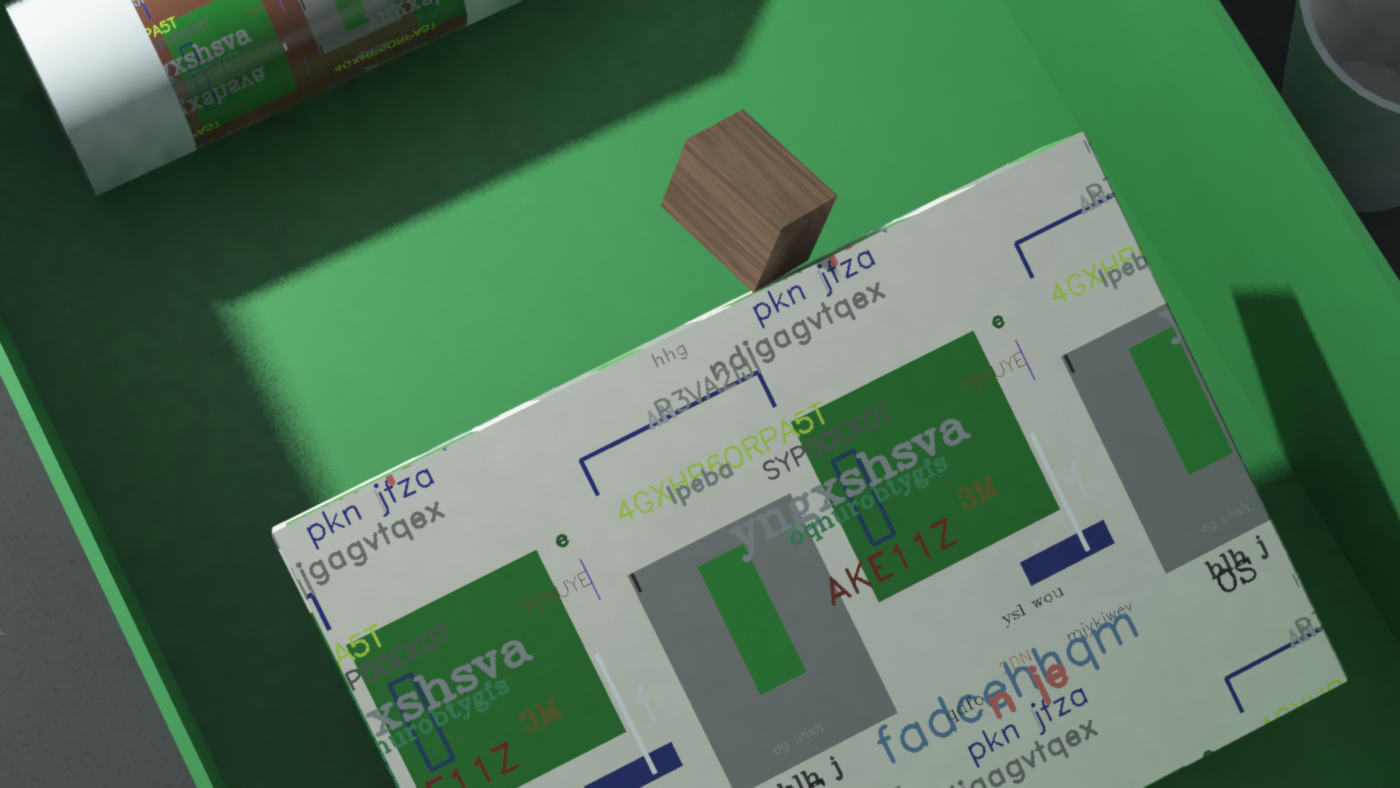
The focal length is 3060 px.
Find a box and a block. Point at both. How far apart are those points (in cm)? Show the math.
Box: pixel (839, 537), depth: about 98.5 cm
Block: pixel (748, 200), depth: about 98.3 cm
Difference across the image: about 11.2 cm
Depth difference = 98.5 - 98.3 = 0.2 cm
Total distance = sqrt(difference across the image^2 + depth difference^2) = sqrt(11.2^2 + 0.2^2) = 11.2 cm
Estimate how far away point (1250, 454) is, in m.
1.11
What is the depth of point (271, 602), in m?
1.09
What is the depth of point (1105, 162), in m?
1.15
